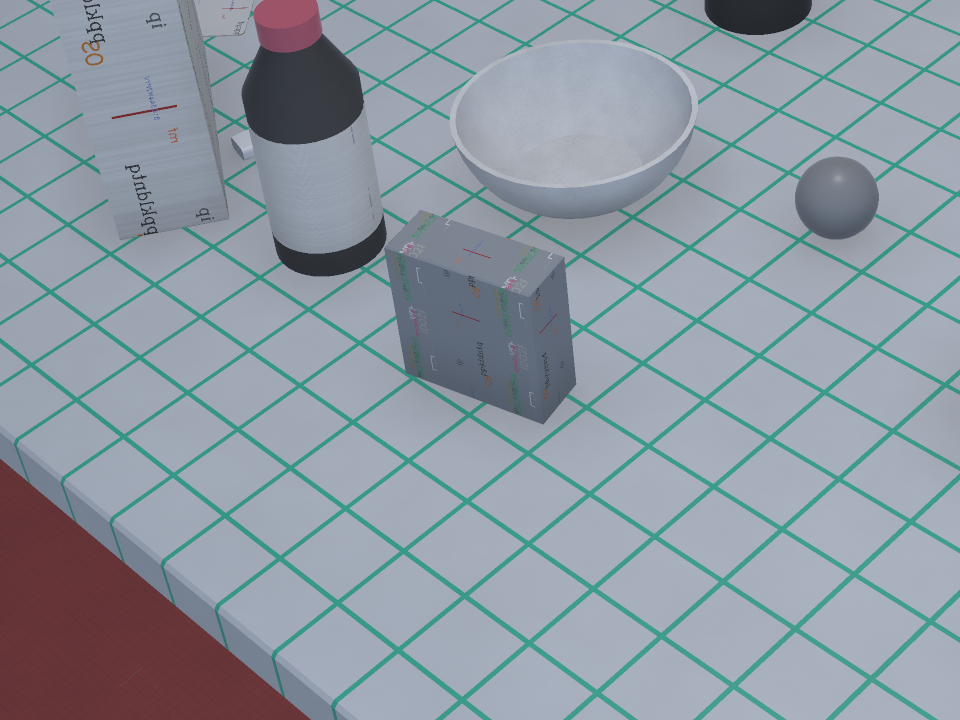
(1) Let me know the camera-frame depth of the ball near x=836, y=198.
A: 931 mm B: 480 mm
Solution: A
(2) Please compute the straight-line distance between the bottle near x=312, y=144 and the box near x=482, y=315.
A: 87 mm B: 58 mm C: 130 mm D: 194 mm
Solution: C
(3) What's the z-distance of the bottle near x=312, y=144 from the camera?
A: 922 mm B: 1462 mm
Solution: A
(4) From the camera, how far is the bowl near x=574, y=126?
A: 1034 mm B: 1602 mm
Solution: A
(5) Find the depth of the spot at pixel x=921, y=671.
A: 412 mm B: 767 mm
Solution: B
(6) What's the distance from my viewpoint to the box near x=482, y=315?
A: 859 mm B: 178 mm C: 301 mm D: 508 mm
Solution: A
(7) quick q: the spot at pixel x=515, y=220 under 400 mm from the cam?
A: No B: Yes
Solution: A
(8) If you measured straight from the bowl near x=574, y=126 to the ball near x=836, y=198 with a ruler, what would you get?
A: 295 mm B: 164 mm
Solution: B
